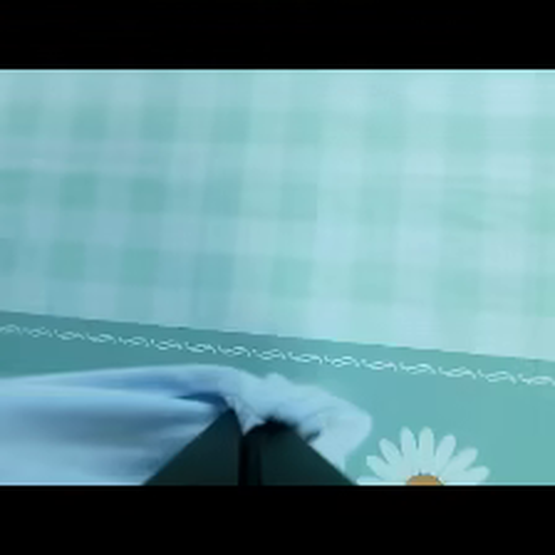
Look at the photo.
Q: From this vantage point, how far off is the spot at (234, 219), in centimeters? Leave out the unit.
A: 59.4
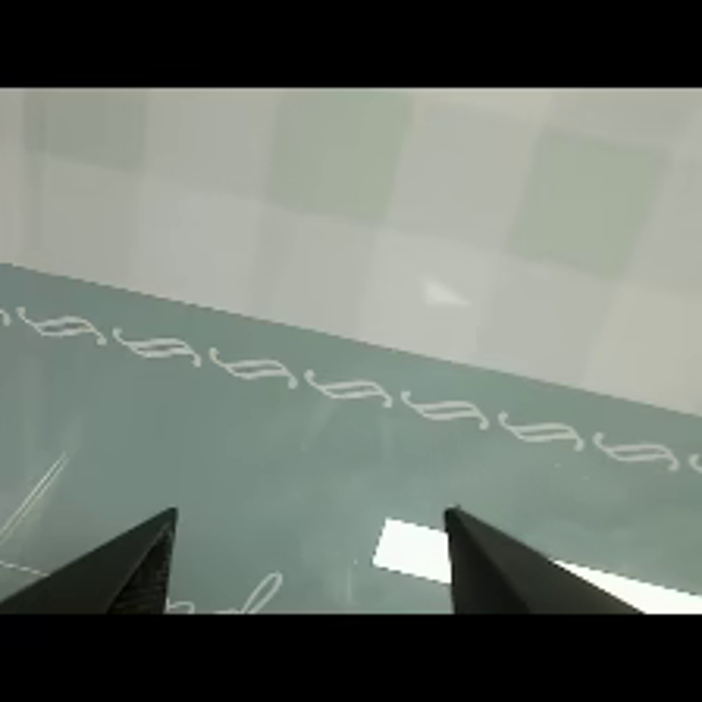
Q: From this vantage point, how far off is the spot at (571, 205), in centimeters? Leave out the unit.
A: 23.2
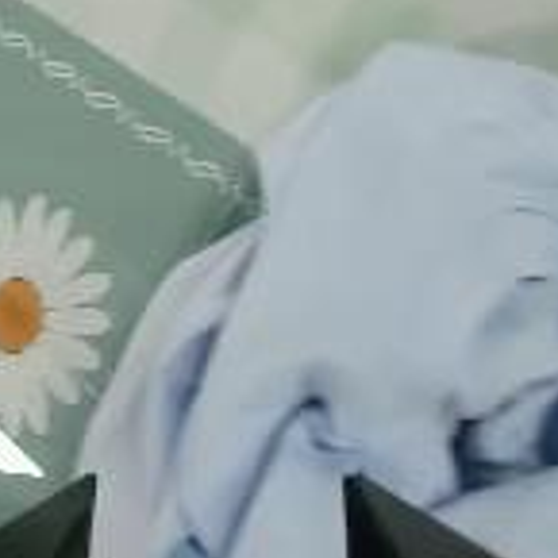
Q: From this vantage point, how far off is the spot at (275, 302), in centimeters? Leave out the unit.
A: 34.0
